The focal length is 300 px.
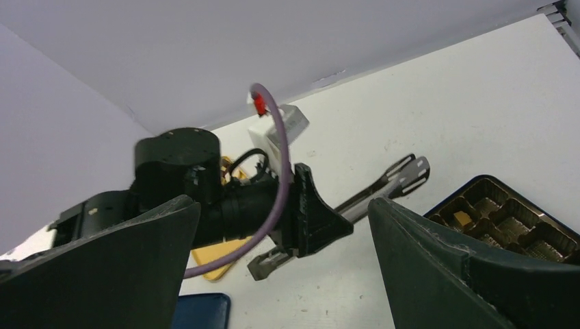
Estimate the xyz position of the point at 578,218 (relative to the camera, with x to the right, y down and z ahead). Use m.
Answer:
(0.384, 0.072, 0.388)

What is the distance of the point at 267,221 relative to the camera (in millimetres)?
278

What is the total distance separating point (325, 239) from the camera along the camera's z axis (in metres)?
0.336

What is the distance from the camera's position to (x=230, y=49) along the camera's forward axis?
2.559ft

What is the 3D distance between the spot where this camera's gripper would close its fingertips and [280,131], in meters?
0.125

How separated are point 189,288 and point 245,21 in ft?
2.071

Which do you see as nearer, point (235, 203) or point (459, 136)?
point (235, 203)

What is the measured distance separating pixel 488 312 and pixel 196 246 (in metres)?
0.265

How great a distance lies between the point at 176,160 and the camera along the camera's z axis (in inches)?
9.04

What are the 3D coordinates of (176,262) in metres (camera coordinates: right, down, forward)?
(-0.046, 0.041, 0.122)

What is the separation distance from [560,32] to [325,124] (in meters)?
0.483

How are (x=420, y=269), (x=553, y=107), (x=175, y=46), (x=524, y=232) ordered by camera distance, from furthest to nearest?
1. (x=175, y=46)
2. (x=553, y=107)
3. (x=524, y=232)
4. (x=420, y=269)

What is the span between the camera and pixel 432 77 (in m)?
0.642

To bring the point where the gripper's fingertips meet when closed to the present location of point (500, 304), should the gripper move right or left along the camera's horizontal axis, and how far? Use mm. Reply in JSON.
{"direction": "right", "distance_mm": 46}

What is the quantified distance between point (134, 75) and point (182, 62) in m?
0.173

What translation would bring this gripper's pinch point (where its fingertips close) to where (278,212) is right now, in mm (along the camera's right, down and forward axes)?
(-6, 27, 128)

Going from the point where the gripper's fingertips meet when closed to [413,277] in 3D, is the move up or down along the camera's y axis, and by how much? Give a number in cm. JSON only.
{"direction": "down", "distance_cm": 2.0}

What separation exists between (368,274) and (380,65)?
1.690ft

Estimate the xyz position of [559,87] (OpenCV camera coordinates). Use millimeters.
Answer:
(459, -129, 495)

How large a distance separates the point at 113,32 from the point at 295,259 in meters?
0.729

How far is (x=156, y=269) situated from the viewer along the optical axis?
10.4 cm

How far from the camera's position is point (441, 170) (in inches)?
20.42

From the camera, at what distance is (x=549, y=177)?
0.430m

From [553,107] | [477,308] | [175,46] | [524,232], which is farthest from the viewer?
[175,46]

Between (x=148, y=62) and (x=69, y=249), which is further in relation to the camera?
(x=148, y=62)

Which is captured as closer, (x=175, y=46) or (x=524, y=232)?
(x=524, y=232)

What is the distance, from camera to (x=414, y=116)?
24.05 inches
